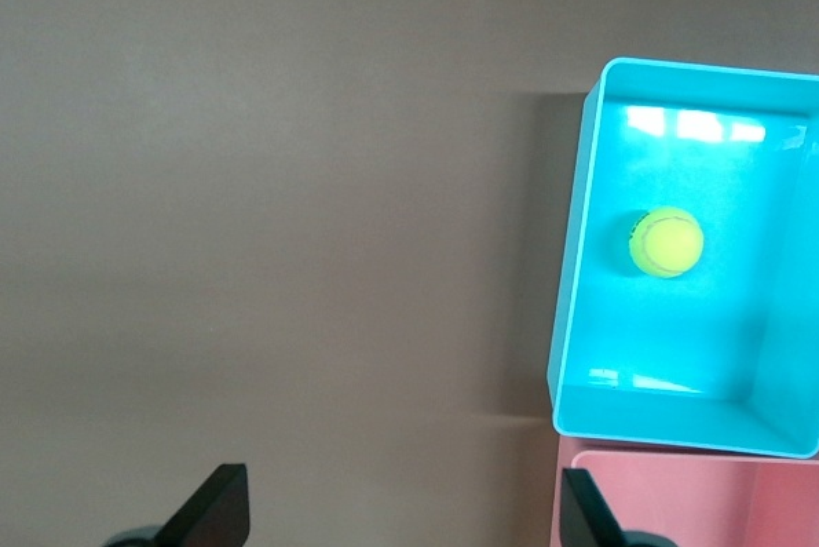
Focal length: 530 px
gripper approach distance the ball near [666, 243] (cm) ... 32
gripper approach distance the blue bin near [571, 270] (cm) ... 32
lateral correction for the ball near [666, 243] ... right
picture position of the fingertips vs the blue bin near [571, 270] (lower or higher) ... lower
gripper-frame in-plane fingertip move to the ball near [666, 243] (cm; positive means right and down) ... +22, -6
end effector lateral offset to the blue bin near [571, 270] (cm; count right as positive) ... +13
